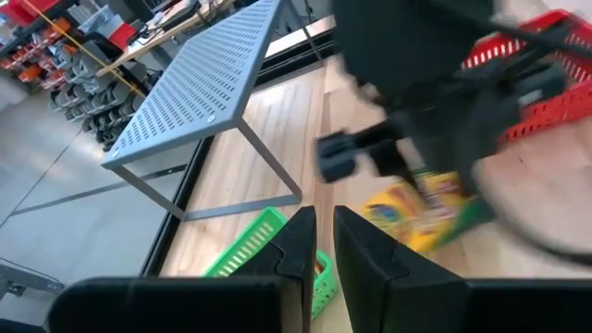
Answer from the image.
fingertips to the green tray at column 270, row 221, forward component along the tool axis only in millimetres? Answer in JSON. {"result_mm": 200}
to get to the red tray at column 564, row 109, which way does the gripper go and how far on each axis
[millimetres] Answer in JSON. Positive means right and down and forward. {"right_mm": 233, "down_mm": -14, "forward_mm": 179}
For the next grasp on the green tray at column 270, row 221, shift left or shift right? Answer in JSON. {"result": "left"}
